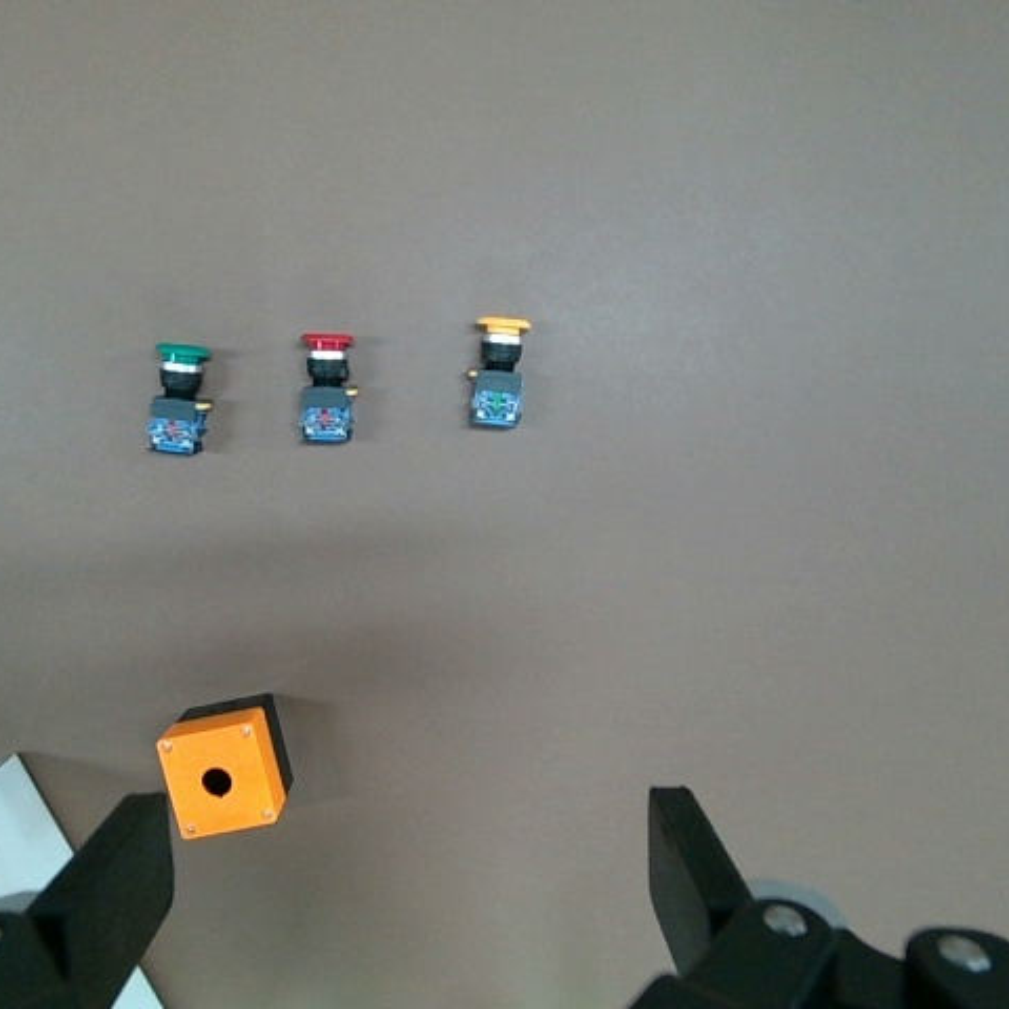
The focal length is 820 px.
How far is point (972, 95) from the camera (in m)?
0.583
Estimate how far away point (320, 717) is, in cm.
64.2
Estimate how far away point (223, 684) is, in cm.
63.8
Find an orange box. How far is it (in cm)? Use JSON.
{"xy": [221, 755], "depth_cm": 58.0}
